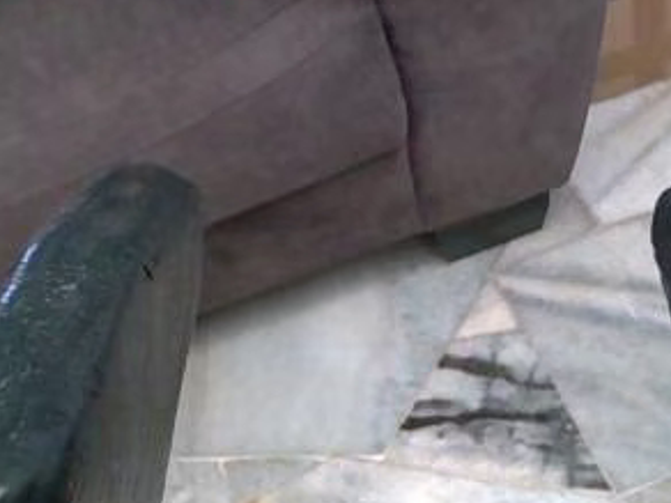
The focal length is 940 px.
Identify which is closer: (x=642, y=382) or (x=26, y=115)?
(x=26, y=115)

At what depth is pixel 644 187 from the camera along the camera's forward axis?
1032mm

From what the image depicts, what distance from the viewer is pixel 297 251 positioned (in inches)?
36.12

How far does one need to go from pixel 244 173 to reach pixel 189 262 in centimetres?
70.1

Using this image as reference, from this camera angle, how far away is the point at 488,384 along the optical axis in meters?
0.922

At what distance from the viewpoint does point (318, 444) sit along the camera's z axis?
3.029 feet

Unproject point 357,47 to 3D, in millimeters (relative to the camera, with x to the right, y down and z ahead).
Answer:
(18, -167, 753)

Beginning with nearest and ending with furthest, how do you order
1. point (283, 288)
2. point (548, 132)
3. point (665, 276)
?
1. point (665, 276)
2. point (548, 132)
3. point (283, 288)

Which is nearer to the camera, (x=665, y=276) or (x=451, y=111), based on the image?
(x=665, y=276)

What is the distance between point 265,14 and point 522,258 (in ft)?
1.386

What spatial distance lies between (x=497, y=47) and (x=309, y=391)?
0.390 m

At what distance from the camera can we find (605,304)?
0.949 meters

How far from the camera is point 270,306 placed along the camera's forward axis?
1039 mm

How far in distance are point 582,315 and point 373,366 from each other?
0.708 feet

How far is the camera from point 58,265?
7.5 cm

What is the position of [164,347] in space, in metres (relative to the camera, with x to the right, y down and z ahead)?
(-0.016, 0.009, 0.089)

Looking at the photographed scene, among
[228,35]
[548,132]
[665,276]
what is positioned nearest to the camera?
[665,276]

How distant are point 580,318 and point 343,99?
352 mm

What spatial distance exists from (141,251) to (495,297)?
92.5 centimetres

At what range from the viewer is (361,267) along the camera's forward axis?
1.047m

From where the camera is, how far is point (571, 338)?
3.061 feet

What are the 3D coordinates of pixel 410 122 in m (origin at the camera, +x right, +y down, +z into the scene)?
(0.068, -0.117, 0.843)

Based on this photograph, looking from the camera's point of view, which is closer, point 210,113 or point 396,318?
point 210,113
